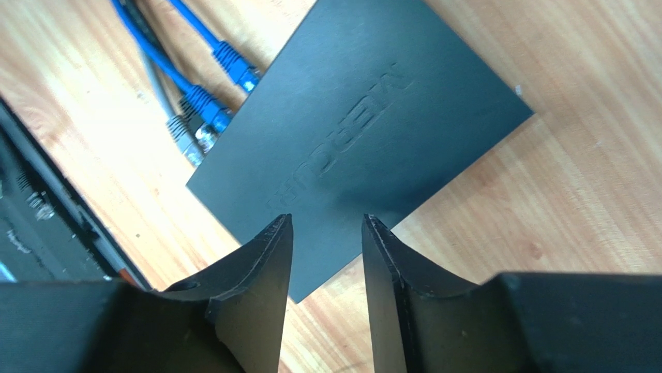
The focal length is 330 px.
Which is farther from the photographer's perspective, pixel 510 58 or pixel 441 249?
pixel 441 249

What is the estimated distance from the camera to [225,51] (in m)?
0.179

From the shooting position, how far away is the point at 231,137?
7.13 inches

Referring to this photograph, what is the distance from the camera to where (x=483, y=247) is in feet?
0.583

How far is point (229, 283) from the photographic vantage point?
0.078 m

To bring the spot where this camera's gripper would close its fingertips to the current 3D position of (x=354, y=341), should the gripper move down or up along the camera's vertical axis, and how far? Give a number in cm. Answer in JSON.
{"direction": "down", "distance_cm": 8.8}

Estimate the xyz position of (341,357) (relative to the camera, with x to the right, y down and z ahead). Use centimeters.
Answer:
(1.0, 12.1, 23.3)

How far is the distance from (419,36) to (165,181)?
19.5cm

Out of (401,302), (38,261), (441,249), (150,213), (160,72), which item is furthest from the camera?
(38,261)

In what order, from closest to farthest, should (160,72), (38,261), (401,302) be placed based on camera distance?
(401,302), (160,72), (38,261)

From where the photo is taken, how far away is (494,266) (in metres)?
0.179

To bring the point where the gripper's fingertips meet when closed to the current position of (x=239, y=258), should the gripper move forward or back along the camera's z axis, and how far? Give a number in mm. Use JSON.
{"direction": "back", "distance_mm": 53}

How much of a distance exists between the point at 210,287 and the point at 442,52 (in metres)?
0.123

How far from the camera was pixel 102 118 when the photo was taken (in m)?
0.245

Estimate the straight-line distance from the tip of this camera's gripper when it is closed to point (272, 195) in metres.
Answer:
0.046

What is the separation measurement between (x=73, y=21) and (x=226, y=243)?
0.186m

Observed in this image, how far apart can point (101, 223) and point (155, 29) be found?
18.4cm

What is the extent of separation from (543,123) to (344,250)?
114 mm

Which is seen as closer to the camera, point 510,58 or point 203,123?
point 510,58

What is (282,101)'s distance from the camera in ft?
0.544

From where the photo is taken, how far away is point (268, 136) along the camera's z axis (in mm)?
174

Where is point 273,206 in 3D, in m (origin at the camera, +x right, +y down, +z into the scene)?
(-0.030, 0.012, 0.185)

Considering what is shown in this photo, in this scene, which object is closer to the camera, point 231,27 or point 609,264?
point 609,264

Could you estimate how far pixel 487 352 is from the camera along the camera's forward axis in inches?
1.50

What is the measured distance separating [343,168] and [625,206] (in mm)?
131

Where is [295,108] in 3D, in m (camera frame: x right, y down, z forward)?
(-0.015, -0.038, 0.164)

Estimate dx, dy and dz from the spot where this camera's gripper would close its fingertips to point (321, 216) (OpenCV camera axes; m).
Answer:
(-0.002, -0.001, 0.027)
